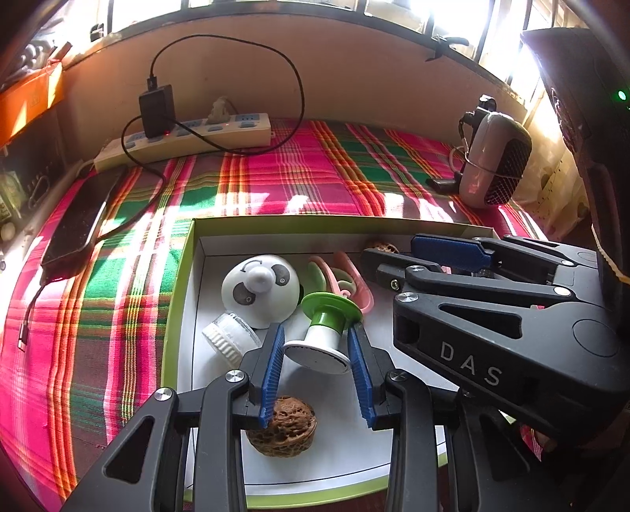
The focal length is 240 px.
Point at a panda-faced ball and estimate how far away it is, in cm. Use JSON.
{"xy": [261, 288], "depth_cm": 12.5}
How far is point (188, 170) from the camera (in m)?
0.23
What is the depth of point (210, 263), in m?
0.15
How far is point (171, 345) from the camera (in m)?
0.09
